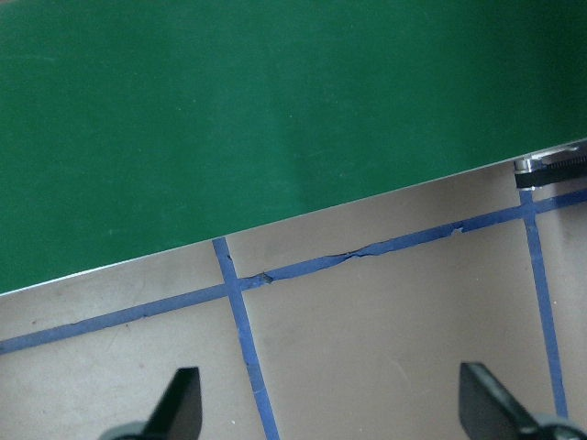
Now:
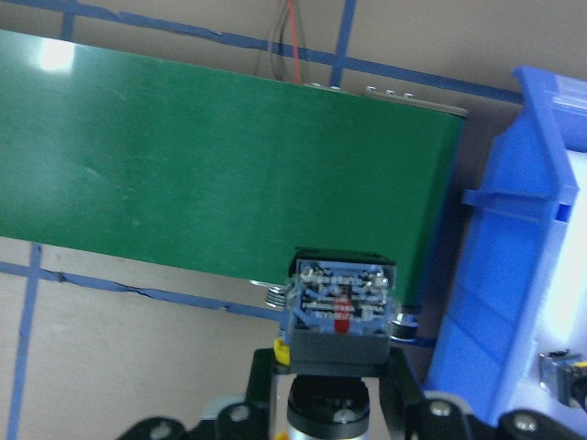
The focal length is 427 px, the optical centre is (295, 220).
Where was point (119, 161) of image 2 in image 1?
[323, 81]
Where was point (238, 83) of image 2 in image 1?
out of view
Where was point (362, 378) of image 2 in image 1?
moved
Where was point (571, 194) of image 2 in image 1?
out of view
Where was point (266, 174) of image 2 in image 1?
[498, 19]
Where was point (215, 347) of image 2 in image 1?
[466, 279]
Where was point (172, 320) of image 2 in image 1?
[408, 269]
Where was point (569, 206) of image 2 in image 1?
out of view
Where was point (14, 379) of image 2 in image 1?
[260, 418]
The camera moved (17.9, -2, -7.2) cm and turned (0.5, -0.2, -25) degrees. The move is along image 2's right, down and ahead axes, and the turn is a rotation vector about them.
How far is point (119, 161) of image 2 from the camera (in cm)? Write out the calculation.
Same point in image 1: (323, 81)
Lens distortion: small
Without the rotation = (323, 81) rotated by (-0.5, 0.2, 25) degrees = (380, 110)
Shift in x = 380 - 119 = 261 px
Pixels from centre = 380 - 295 = 85 px
Depth = (focal length × move right - pixels from centre × move ahead) / shift = (427 × 17.9 - 85 × (-7.2)) / 261 = (7643.3 - (-612)) / 261 = 8255.3 / 261 = 31.6 cm
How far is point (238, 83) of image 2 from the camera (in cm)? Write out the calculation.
Same point in image 1: out of view, so can't triangulate
Depth by eye ≈ 31.0 cm
